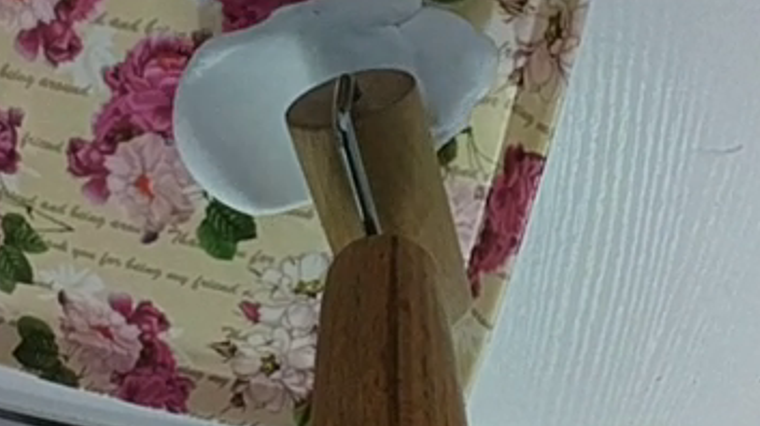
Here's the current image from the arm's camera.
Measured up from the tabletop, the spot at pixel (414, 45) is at 0.037 m.
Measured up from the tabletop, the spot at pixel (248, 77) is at 0.030 m.
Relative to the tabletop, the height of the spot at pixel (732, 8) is 0.000 m.
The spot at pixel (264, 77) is 0.030 m above the tabletop.
